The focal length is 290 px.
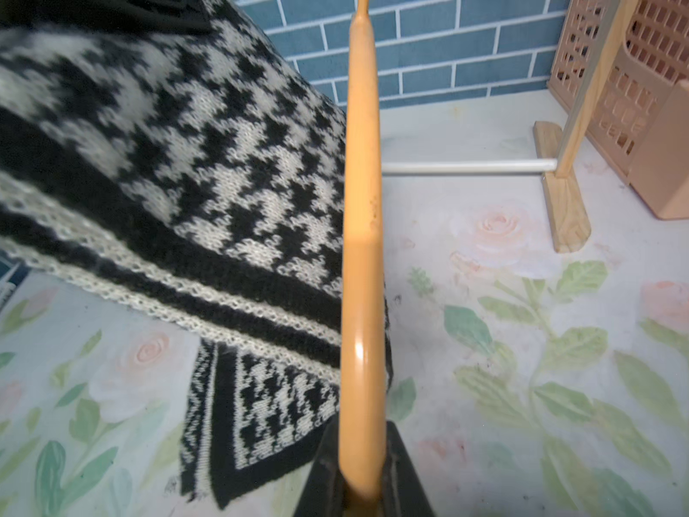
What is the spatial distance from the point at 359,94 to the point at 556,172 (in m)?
0.324

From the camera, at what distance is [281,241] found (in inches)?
5.86

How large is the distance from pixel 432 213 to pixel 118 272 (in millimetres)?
306

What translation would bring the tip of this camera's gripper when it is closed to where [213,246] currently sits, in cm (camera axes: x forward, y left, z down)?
(3.6, 6.1, -5.9)

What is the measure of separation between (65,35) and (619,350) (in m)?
0.351

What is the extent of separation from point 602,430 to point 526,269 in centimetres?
13.1

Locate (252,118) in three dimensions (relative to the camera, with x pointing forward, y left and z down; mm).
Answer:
(163, 50, -71)

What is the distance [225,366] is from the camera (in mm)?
250

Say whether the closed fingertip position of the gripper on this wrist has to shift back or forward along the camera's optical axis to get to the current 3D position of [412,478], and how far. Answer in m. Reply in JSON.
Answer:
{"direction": "back", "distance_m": 0.026}

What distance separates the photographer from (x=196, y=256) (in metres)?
0.124

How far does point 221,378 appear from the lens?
0.244 meters

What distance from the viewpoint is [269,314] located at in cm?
13.6

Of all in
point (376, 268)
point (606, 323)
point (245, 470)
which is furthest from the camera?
point (606, 323)

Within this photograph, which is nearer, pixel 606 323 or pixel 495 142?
pixel 606 323

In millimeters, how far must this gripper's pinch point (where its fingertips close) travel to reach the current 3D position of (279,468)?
141

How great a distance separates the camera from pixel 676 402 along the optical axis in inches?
7.25

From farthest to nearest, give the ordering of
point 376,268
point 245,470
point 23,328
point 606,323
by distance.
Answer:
point 23,328 > point 606,323 > point 245,470 > point 376,268

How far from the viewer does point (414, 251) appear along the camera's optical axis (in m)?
0.311

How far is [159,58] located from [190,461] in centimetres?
24.7

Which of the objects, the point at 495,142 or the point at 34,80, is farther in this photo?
the point at 495,142

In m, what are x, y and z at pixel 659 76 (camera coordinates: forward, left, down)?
(0.284, -0.314, -0.169)

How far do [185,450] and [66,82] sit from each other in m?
0.236

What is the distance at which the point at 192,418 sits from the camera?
240 mm

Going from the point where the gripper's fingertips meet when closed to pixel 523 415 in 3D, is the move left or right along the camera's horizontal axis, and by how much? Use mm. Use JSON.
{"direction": "right", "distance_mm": 123}

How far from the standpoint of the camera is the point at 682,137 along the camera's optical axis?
258mm

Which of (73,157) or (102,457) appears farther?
(102,457)

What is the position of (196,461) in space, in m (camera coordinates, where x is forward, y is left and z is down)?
(0.220, 0.113, 0.144)
